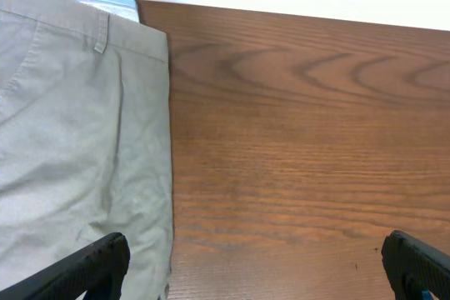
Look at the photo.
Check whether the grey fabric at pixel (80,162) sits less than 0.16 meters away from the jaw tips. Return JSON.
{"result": false}
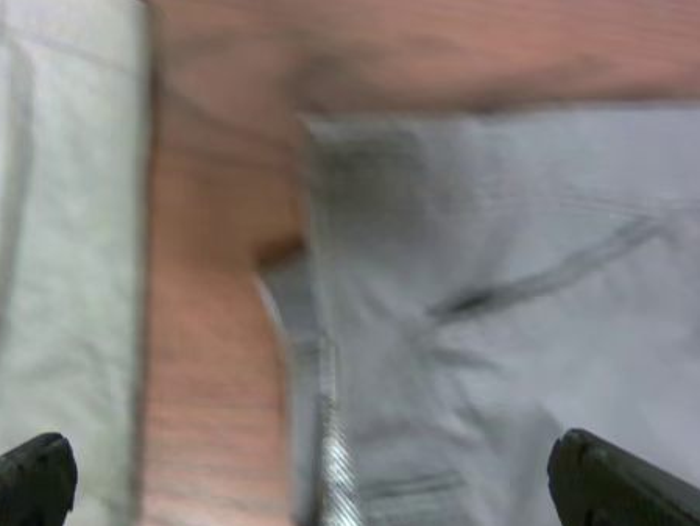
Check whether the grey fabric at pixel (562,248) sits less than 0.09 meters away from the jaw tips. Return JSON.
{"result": false}
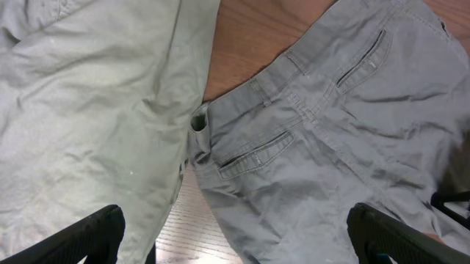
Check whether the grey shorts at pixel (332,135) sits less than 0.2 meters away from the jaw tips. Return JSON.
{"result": false}
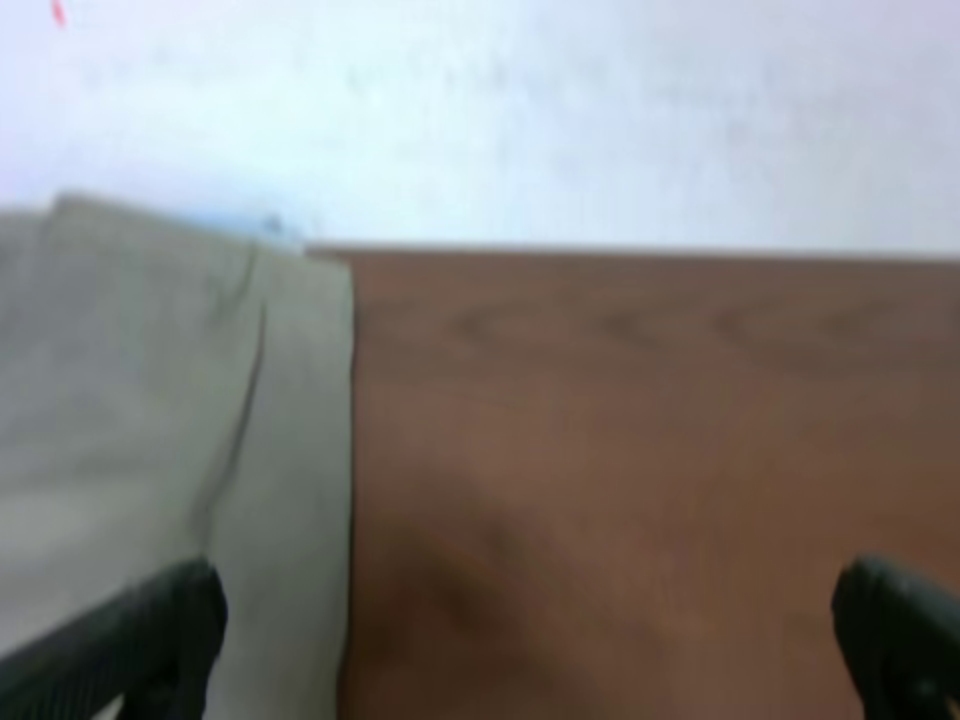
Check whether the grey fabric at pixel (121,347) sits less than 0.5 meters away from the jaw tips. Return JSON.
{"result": true}
